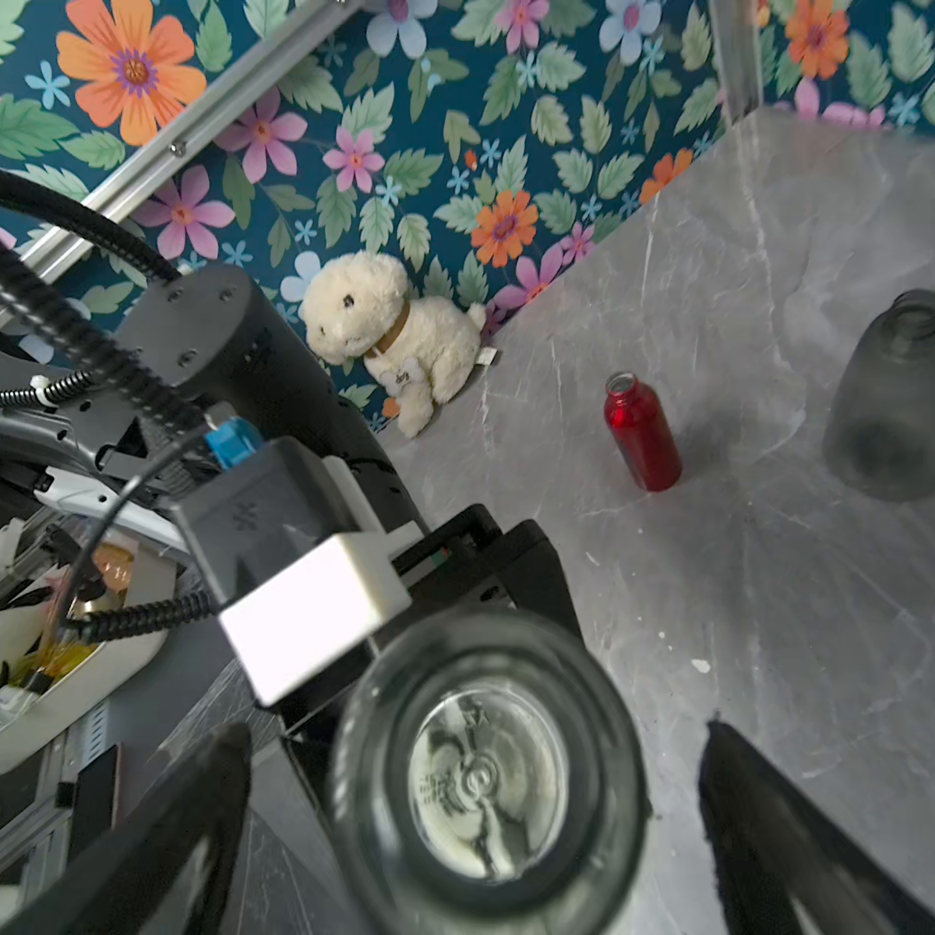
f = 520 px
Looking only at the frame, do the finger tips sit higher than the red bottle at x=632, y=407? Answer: no
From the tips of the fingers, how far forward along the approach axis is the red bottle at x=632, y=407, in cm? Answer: 33.8
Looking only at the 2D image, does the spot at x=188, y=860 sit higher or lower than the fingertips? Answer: lower
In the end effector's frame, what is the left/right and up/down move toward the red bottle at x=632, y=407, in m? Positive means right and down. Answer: (0.140, 0.070)
